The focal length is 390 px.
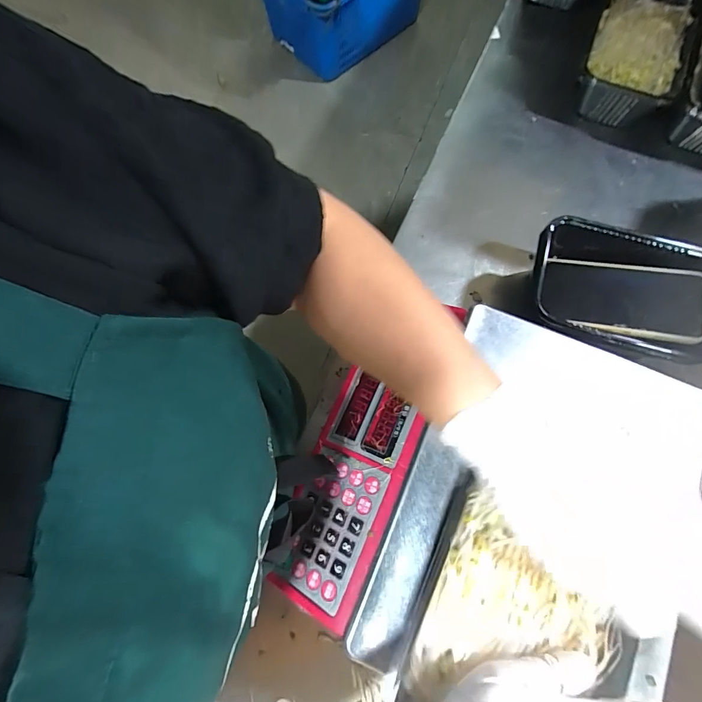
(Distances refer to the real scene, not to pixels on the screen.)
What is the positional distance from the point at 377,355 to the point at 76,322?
0.151 metres

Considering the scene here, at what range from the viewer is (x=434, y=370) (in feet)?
0.744

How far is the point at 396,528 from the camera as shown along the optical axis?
0.300 meters

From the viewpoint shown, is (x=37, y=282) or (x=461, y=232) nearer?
(x=37, y=282)

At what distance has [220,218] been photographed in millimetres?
194

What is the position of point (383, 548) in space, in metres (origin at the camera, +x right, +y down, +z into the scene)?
(0.025, 0.152, 0.294)

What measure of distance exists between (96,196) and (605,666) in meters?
0.358

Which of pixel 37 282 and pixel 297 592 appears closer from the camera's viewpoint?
pixel 37 282

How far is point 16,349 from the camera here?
0.441ft

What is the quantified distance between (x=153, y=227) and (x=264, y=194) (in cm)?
6.6

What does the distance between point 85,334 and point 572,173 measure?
58.1cm

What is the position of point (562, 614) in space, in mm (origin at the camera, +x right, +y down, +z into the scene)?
(130, 161, 231)

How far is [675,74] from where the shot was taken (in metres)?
0.462

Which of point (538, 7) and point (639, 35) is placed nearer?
point (639, 35)

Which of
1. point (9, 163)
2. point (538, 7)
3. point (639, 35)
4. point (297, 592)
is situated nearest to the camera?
point (9, 163)

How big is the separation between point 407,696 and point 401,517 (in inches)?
4.18

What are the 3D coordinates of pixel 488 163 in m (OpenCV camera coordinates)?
(0.183, -0.247, 0.504)

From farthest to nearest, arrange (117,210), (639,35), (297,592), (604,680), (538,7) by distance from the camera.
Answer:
(538,7) > (639,35) > (297,592) > (604,680) > (117,210)

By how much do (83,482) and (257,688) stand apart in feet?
1.126

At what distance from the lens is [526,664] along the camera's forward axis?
21.3 cm

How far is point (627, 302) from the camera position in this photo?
1.343 ft

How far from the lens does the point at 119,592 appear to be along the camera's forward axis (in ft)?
0.480

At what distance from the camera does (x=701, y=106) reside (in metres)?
0.446
